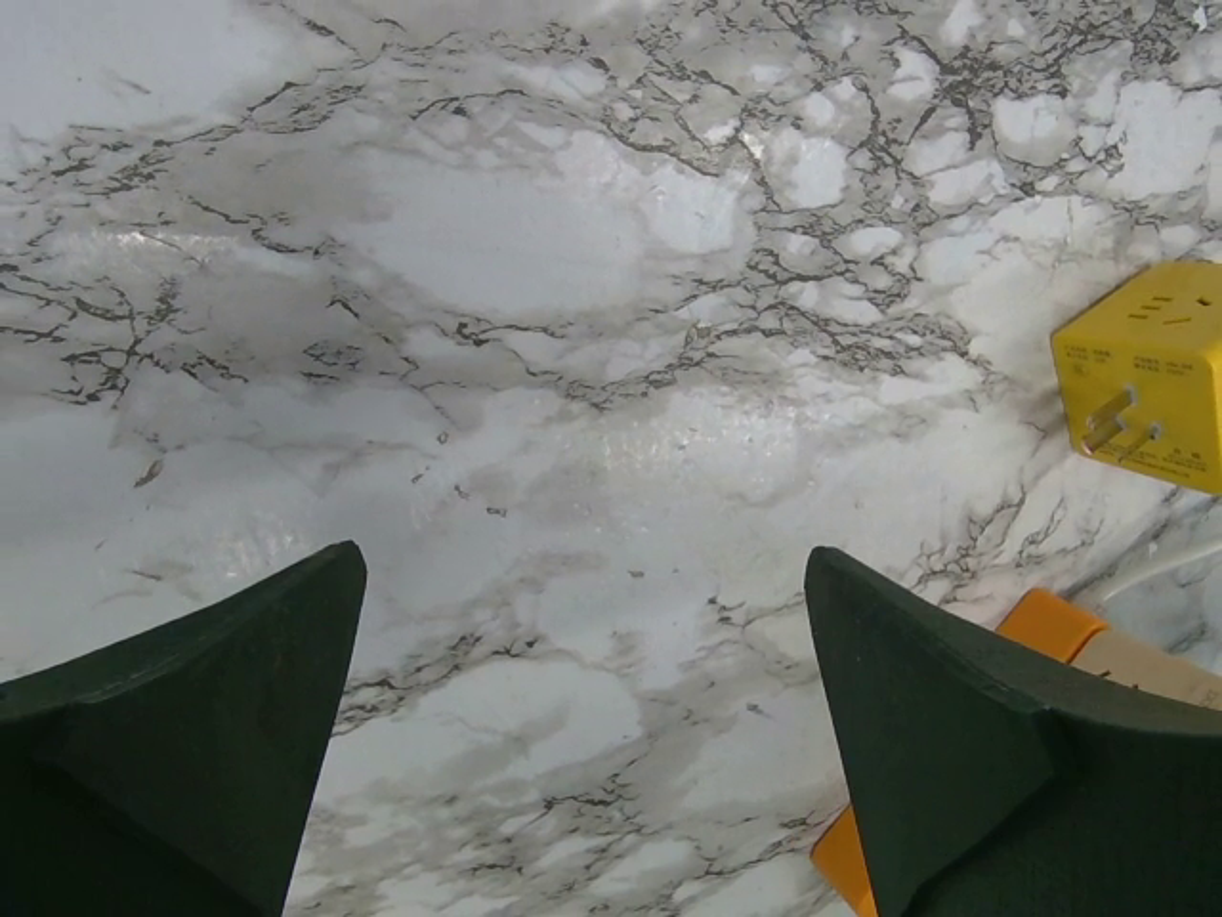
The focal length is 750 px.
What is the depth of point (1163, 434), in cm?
26.8
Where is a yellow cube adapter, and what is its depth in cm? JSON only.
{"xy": [1138, 358], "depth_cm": 25.9}
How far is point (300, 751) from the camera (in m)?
0.120
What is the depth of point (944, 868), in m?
0.087
